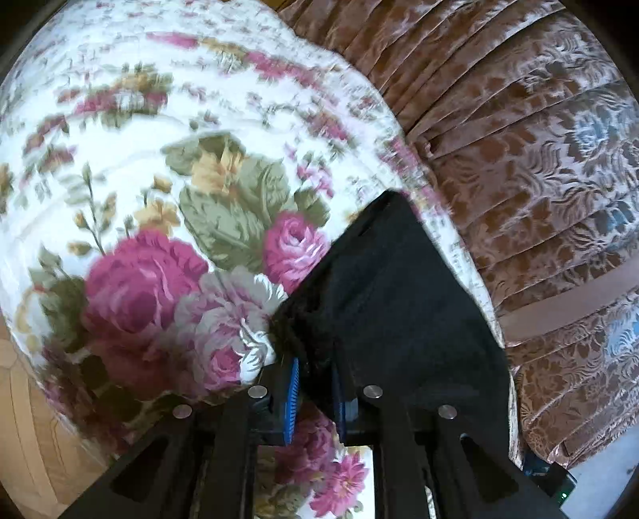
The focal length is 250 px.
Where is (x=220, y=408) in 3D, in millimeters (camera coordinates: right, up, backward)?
(-31, -44, -69)

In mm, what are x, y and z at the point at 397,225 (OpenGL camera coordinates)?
(72, 45, -200)

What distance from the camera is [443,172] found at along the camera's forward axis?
1.529ft

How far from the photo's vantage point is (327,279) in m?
0.143

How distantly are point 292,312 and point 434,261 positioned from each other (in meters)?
0.171

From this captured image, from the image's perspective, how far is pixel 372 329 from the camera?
149mm

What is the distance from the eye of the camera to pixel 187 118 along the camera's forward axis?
111mm

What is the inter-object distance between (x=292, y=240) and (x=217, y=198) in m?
0.050

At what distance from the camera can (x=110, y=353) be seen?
0.062 meters

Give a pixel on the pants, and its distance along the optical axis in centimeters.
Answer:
[391, 288], 17.1 centimeters

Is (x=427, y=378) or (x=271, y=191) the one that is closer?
(x=271, y=191)

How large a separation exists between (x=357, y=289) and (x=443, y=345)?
112 mm

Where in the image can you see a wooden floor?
(36, 418)

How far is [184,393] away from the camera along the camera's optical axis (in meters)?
0.076

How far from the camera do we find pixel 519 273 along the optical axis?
453 mm

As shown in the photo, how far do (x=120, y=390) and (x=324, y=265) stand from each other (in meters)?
0.128

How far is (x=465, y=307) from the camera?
0.245 m

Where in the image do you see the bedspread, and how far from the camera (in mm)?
(159, 199), 89 mm

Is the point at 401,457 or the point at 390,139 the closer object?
the point at 401,457

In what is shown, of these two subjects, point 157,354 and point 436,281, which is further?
point 436,281
